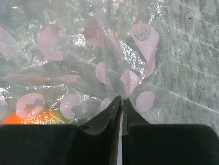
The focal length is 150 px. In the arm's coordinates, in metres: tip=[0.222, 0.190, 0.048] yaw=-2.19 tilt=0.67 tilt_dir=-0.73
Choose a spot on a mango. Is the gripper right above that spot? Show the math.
Mango: at (38, 117)
Going straight down, the gripper lands at: (120, 90)
Error right in the image ~ -0.091 m
Error up in the image ~ -0.023 m
Image right, in the arm's axes = (cos(yaw), sin(yaw)) = (cos(-2.19), sin(-2.19)) = (-0.580, -0.814)
Image up, in the arm's axes = (-sin(yaw), cos(yaw)) = (0.814, -0.580)
Move = error right * image right + error up * image up = -0.091 * (-0.580, -0.814) + (-0.023) * (0.814, -0.580) = (0.034, 0.087) m
Target = tip + move = (0.222, 0.190) + (0.034, 0.087) = (0.256, 0.277) m
Distance to move = sqrt(0.034**2 + 0.087**2) = 0.093 m
Lined up (within 0.02 m)? 0.093 >= 0.02, so no
